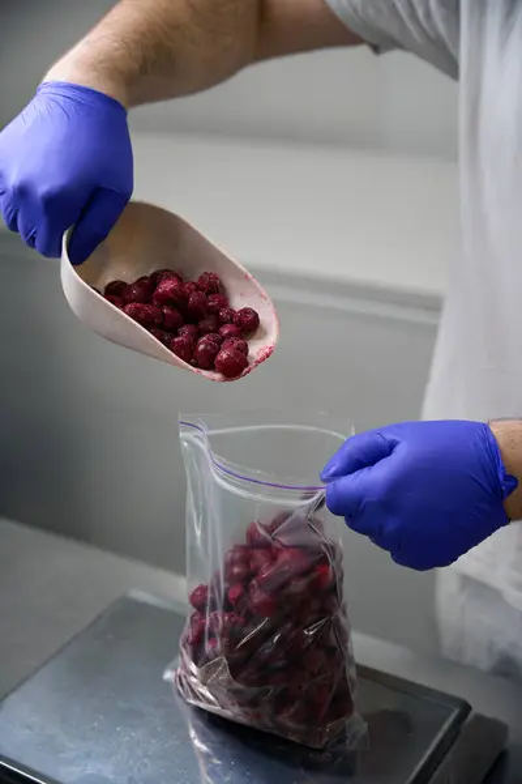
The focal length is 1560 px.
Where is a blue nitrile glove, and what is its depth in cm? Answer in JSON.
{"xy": [420, 489], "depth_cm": 108.6}
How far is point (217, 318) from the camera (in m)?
1.16
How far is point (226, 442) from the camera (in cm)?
124.3
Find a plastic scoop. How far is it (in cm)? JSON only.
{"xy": [153, 254], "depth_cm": 123.8}
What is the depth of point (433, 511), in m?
1.09
